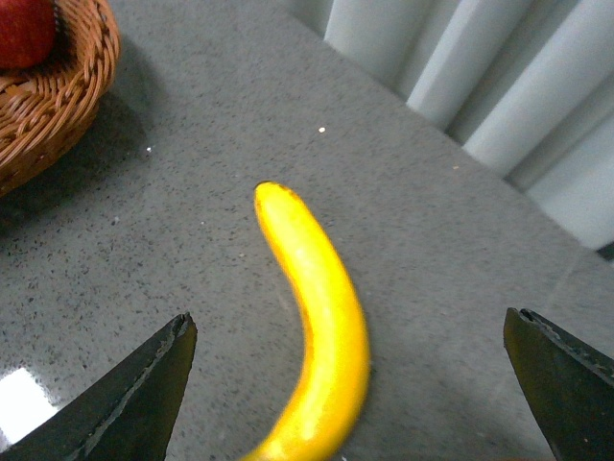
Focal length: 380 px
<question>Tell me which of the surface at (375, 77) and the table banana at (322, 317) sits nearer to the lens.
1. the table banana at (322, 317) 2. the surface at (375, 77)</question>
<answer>1</answer>
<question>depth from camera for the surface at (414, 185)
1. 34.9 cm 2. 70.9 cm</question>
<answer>1</answer>
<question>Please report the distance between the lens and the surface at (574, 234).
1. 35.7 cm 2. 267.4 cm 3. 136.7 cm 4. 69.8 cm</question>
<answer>1</answer>
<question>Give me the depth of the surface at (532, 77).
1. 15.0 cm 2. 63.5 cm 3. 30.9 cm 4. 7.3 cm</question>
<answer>3</answer>
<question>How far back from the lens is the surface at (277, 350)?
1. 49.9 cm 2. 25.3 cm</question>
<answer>2</answer>
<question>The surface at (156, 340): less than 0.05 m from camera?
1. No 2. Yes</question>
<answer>1</answer>
